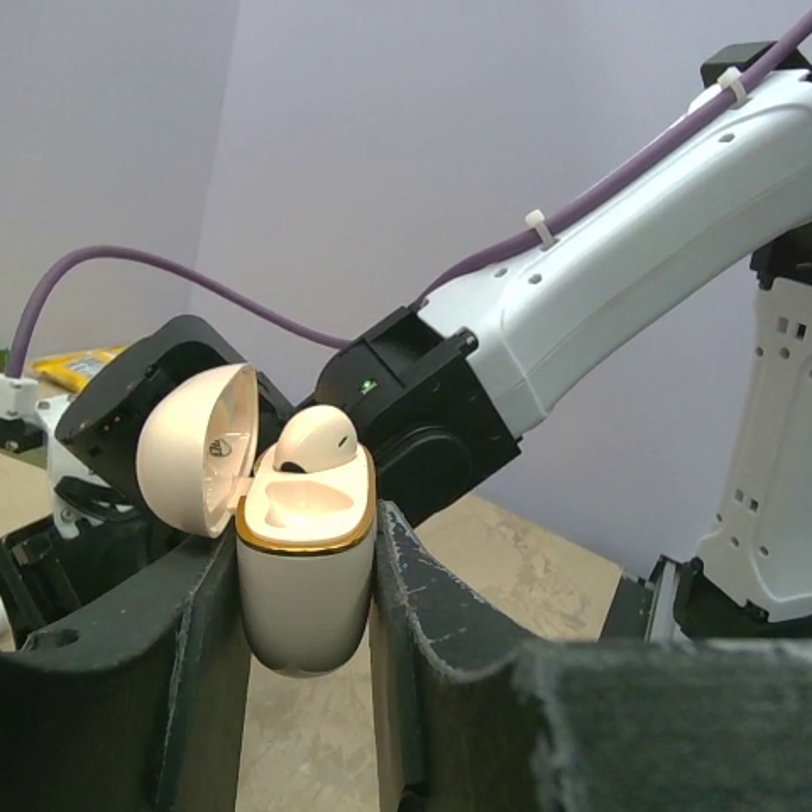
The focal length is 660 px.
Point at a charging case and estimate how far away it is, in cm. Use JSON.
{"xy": [307, 525], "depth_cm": 10.5}
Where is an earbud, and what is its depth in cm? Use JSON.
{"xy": [317, 440], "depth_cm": 12.4}
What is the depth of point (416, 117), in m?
0.777
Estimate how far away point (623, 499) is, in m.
0.739
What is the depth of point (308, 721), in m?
0.409
